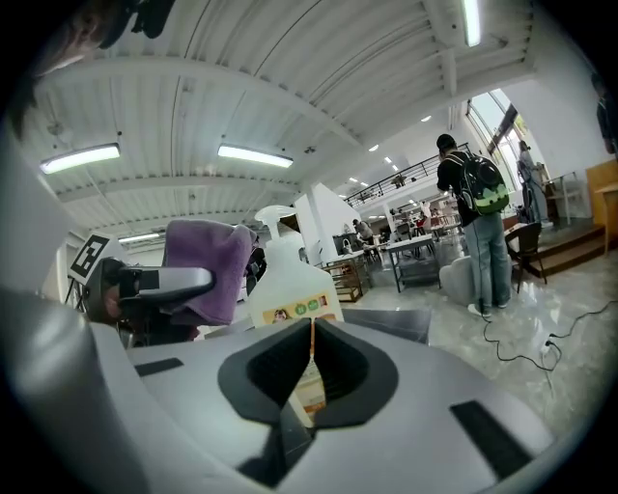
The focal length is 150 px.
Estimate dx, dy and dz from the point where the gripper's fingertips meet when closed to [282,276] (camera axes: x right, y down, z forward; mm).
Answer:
(-27, -21, 53)

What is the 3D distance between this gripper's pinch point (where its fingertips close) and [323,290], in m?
0.053

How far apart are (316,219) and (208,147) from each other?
2571 millimetres

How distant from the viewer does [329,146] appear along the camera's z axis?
2.518 metres

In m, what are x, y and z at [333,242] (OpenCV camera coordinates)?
(0.496, -0.132, 3.442)

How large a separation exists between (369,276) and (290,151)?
288.8 centimetres

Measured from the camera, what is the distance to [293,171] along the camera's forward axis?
3.089 meters

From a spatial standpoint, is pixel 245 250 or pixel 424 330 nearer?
pixel 245 250

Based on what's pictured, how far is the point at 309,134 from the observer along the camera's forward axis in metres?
2.100

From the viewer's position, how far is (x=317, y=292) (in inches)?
6.06

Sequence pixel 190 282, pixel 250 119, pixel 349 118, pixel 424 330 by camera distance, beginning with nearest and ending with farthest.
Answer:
1. pixel 190 282
2. pixel 424 330
3. pixel 250 119
4. pixel 349 118

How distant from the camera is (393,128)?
1.935 metres

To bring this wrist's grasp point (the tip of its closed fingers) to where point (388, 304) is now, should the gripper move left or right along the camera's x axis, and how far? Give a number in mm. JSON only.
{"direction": "right", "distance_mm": 1092}

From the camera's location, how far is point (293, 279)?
6.21 inches

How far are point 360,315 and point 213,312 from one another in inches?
18.47

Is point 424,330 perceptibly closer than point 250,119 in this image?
Yes

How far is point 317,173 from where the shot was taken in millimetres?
3188

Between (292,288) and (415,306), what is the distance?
2062 millimetres

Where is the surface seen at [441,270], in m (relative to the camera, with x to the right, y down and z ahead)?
(1.539, 0.268, 1.396)

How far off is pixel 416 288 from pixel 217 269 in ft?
8.794

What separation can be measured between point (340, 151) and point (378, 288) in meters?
2.869

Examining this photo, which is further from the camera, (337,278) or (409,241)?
(337,278)

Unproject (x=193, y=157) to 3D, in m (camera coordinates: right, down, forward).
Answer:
(-1.870, -1.422, 1.684)

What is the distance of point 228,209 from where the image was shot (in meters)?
3.884

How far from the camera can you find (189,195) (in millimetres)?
2512

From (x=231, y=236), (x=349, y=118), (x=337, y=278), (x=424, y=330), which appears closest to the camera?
(x=231, y=236)

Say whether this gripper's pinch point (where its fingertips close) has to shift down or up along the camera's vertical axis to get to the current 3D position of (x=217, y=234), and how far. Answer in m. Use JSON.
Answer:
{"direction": "up", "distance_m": 0.069}
